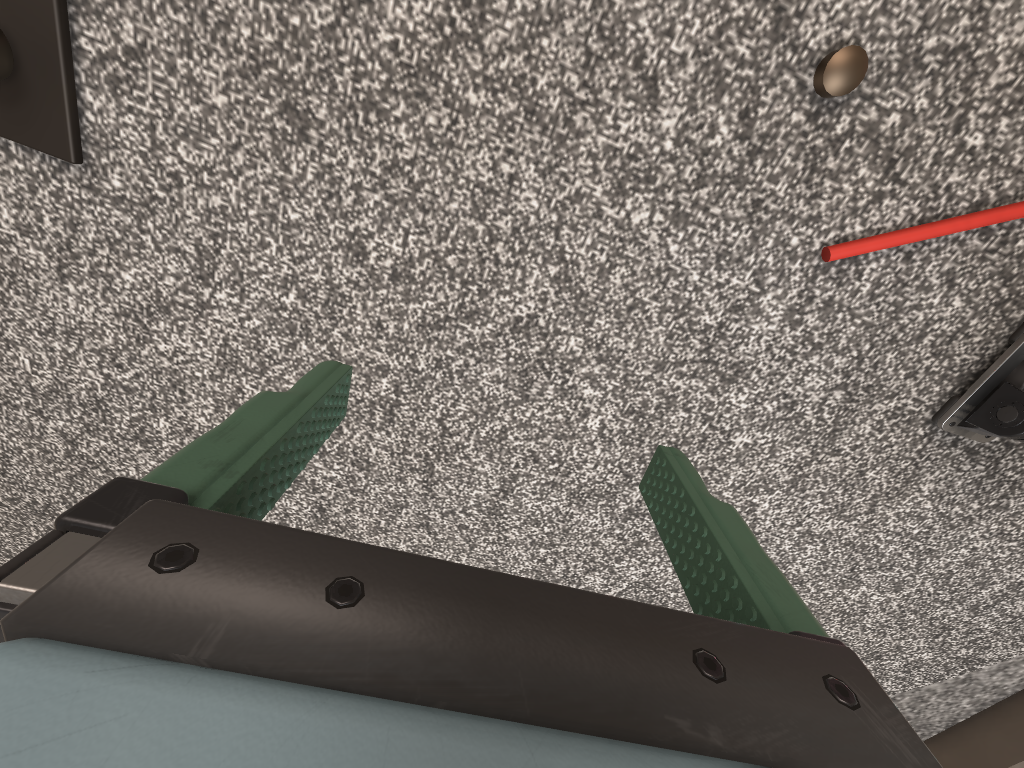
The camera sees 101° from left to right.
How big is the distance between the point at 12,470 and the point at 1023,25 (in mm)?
1597

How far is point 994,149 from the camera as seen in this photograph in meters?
0.49

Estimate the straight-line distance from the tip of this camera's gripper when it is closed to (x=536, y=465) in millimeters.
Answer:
599

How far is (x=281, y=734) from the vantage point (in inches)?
1.51

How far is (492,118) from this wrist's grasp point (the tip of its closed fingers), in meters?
0.47

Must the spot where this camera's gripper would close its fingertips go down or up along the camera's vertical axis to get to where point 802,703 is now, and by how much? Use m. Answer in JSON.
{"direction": "down", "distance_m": 0.027}

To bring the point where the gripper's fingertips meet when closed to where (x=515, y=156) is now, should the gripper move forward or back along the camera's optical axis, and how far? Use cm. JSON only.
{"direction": "forward", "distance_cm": 35.8}

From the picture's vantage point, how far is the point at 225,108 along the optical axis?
49.7 cm

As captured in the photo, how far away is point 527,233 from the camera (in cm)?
55.1

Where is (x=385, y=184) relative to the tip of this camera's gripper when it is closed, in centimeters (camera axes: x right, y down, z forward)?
(-15.6, -26.7, 37.8)

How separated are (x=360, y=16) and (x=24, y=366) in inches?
29.84

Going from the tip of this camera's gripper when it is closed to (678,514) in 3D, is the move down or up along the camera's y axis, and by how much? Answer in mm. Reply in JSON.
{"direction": "down", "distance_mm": 23}

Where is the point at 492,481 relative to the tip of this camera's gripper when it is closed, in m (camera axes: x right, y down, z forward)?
(-0.032, 0.159, 0.606)

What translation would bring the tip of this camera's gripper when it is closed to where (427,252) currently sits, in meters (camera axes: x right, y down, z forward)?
(-0.111, -0.194, 0.416)

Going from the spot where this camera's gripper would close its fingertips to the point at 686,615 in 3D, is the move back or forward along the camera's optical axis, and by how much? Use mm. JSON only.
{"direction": "back", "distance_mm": 86}

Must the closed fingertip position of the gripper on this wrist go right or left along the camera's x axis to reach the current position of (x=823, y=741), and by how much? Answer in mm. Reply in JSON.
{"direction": "right", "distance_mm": 42}

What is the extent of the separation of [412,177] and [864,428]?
775 mm

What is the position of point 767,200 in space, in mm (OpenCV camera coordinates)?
(316, -227, 522)

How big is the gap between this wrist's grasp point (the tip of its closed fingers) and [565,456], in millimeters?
590

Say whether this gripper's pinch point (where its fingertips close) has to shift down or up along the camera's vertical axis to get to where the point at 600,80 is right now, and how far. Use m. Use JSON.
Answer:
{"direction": "up", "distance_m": 0.355}
